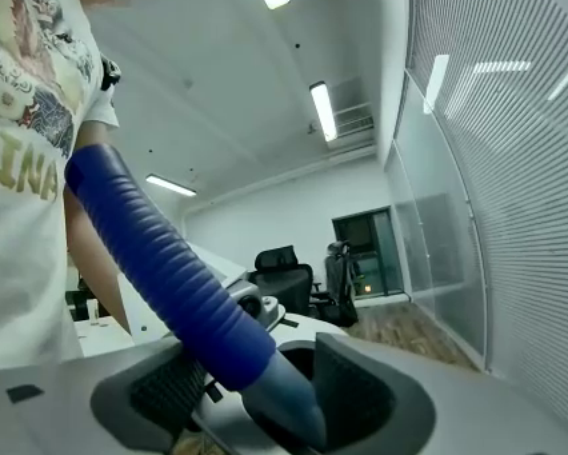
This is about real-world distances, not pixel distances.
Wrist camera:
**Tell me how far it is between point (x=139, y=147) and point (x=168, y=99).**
Looks like 1.29 m.

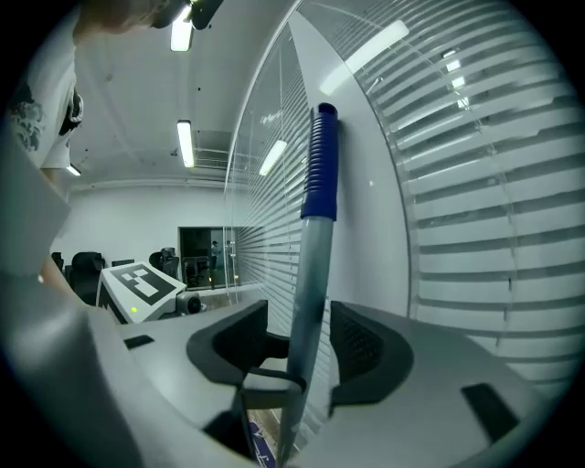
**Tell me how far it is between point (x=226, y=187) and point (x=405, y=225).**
Looks like 2.92 m.

